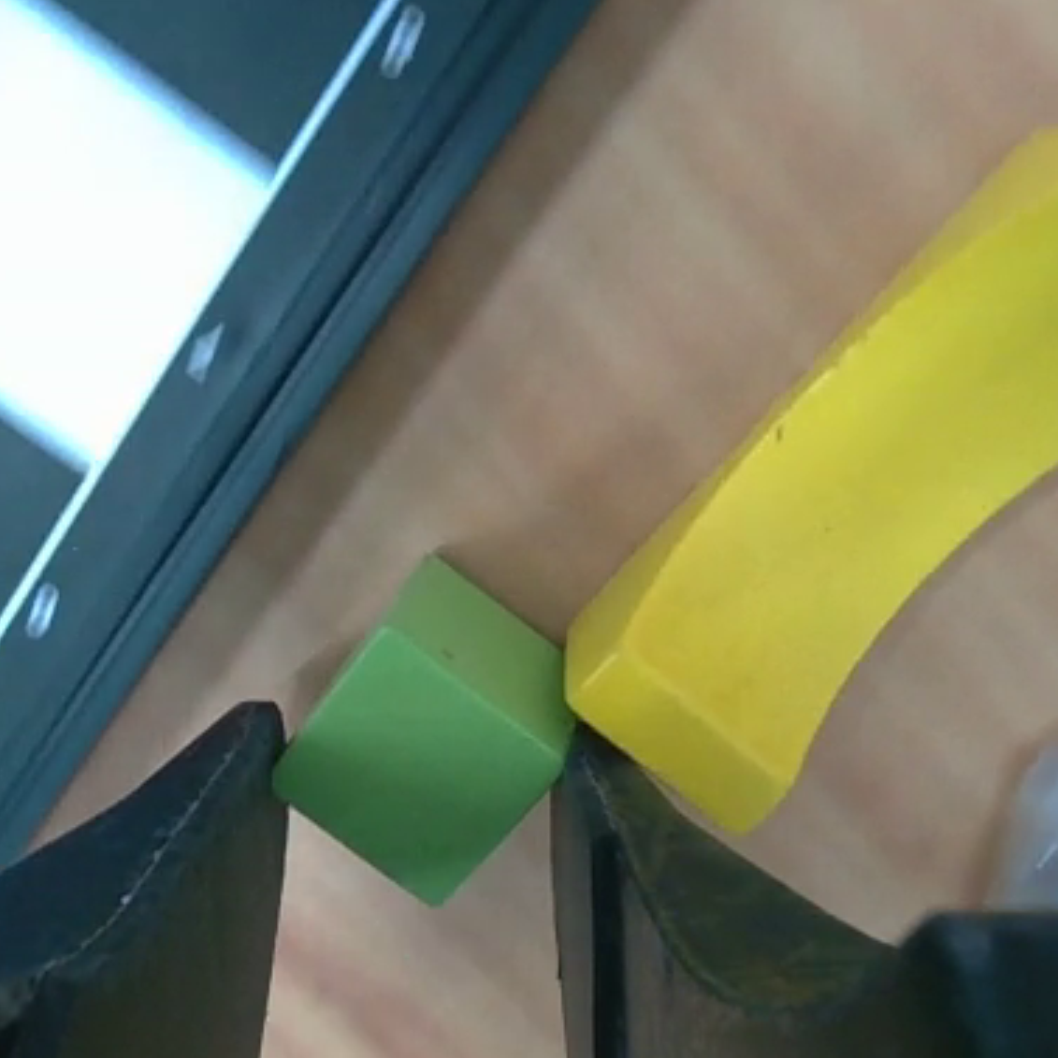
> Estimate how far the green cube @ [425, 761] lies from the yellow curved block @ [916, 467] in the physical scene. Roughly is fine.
approx 6 centimetres
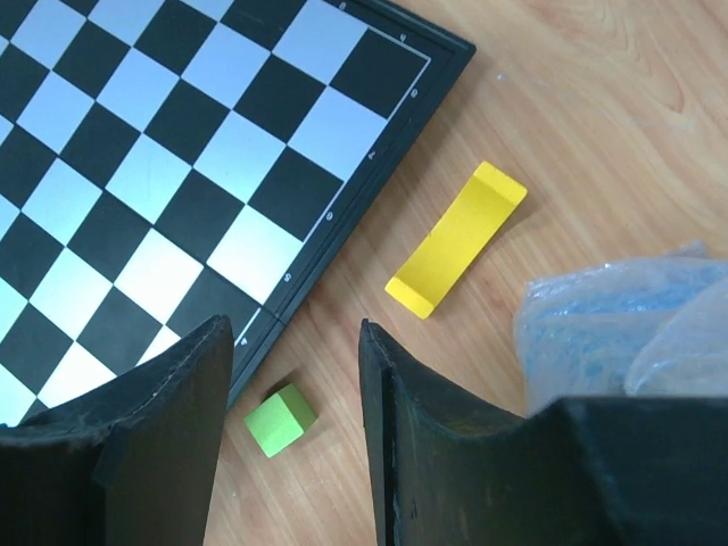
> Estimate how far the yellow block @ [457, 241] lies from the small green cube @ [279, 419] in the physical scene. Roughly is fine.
approx 13 centimetres
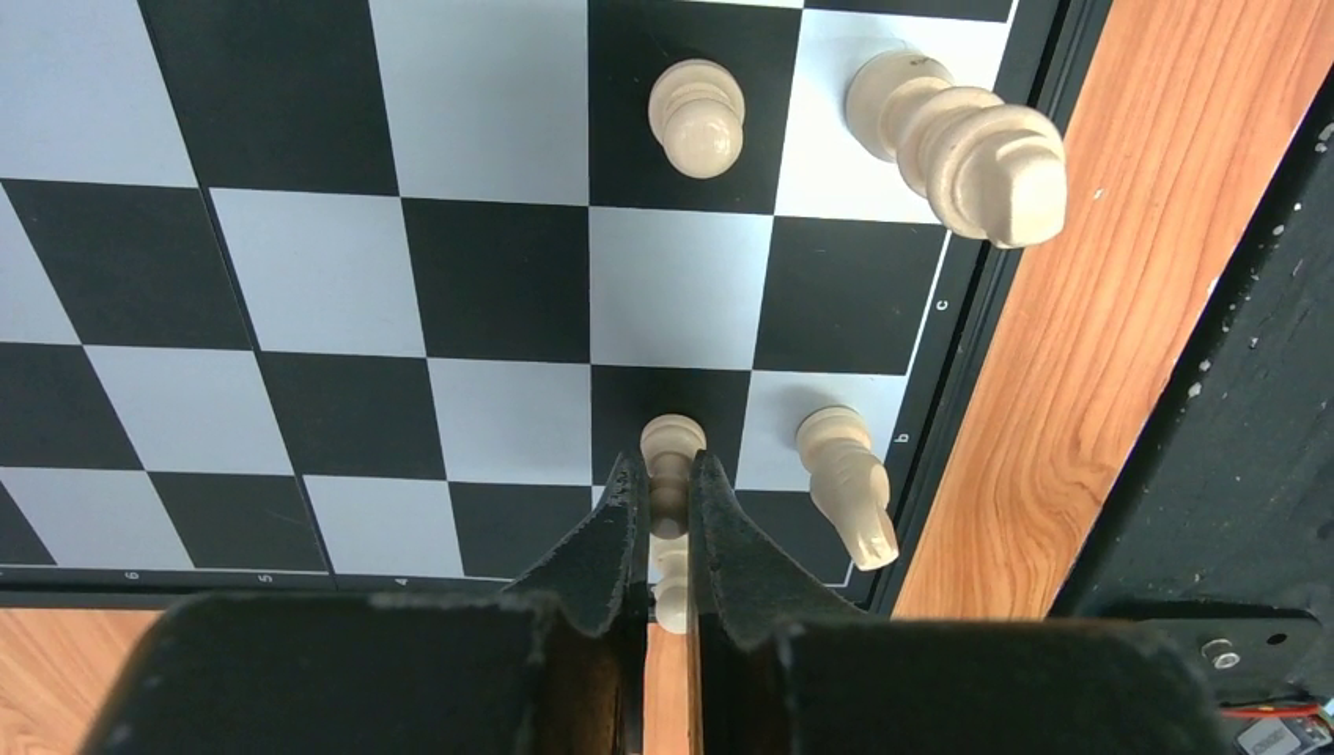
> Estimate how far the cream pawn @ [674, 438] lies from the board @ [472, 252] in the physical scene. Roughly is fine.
approx 6 centimetres
